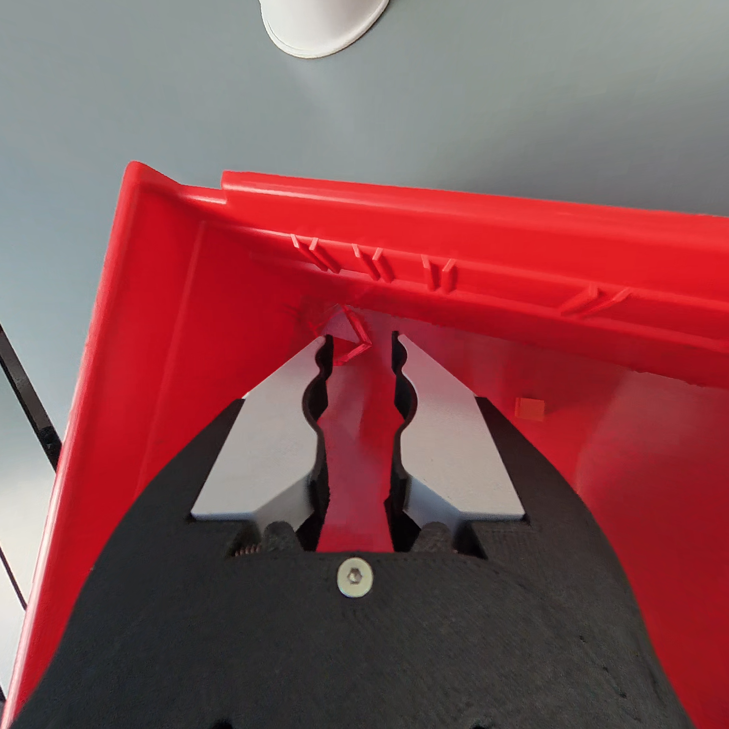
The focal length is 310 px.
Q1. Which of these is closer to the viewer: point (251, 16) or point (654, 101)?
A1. Point (654, 101) is nearer the lens.

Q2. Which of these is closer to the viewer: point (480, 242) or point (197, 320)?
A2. Point (480, 242) is nearer the lens.

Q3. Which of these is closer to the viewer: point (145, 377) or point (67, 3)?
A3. Point (145, 377) is nearer the lens.

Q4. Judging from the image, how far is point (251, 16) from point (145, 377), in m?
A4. I get 0.254 m.

